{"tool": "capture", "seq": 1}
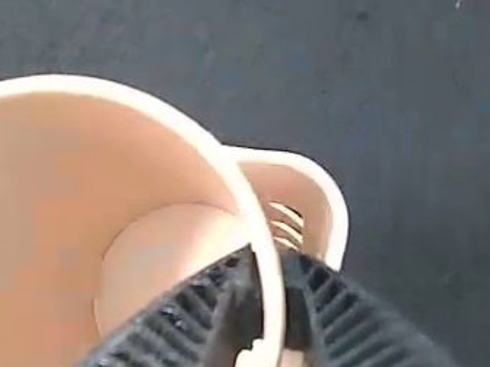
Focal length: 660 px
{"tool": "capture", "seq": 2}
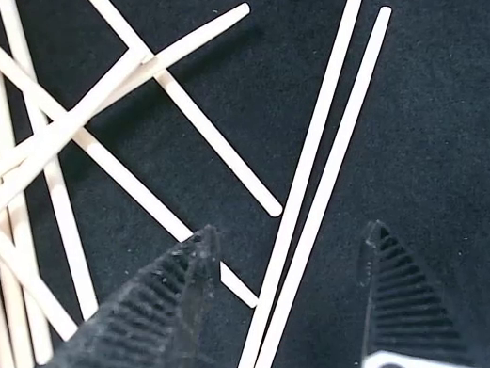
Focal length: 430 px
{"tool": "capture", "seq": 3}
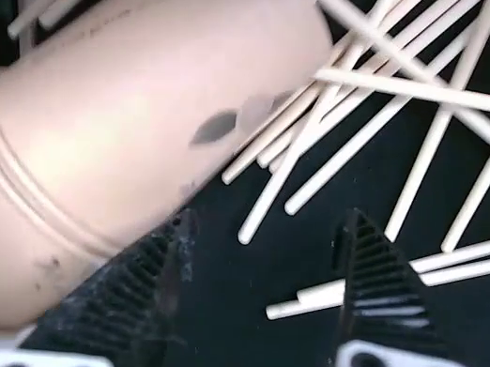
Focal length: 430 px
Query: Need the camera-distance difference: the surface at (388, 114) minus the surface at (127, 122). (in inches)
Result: 2.6 in
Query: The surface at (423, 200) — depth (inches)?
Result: 8.5 in
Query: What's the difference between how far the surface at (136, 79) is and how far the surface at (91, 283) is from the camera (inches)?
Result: 1.0 in
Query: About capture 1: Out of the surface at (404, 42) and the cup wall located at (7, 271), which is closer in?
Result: the cup wall located at (7, 271)
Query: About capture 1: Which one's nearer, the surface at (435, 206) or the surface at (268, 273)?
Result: the surface at (268, 273)
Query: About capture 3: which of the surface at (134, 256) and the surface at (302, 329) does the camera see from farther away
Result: the surface at (302, 329)
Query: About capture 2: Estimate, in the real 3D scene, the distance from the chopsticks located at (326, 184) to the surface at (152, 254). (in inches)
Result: 2.9 in
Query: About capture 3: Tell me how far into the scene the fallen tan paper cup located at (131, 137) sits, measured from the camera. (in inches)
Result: 5.0 in
